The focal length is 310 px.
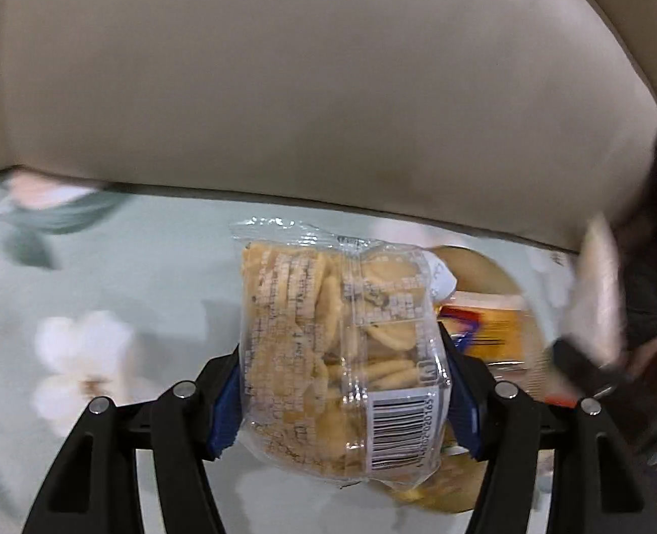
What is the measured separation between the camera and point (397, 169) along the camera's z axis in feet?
0.92

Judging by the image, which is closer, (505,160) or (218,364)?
(218,364)

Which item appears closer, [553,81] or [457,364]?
[457,364]

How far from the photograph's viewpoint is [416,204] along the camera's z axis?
0.34 m

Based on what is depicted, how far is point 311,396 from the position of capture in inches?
3.51

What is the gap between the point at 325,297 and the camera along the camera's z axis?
0.10 meters

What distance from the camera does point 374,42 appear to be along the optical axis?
6.52 inches

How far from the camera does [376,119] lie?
0.23 meters

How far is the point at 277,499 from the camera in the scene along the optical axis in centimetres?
22.7

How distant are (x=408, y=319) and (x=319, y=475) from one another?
0.214 ft

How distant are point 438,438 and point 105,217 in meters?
0.33

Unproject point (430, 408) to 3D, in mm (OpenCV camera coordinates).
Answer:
(31, 44, 85)

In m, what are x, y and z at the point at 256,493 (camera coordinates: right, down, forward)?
(-0.068, 0.206, 0.224)

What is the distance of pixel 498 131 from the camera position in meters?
0.23

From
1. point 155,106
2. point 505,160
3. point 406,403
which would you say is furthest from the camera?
point 505,160

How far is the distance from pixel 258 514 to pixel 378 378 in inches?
9.70

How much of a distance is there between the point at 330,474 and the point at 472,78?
26.2 centimetres

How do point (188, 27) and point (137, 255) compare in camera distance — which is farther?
point (137, 255)

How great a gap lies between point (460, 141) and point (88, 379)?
40.0 cm

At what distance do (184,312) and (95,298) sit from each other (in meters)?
0.10

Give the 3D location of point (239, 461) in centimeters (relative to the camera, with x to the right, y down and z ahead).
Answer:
(-8.2, 17.4, 23.2)

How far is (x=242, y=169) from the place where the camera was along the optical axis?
26.7 centimetres

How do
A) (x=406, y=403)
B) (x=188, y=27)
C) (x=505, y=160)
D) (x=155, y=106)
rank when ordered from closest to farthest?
(x=406, y=403), (x=188, y=27), (x=155, y=106), (x=505, y=160)
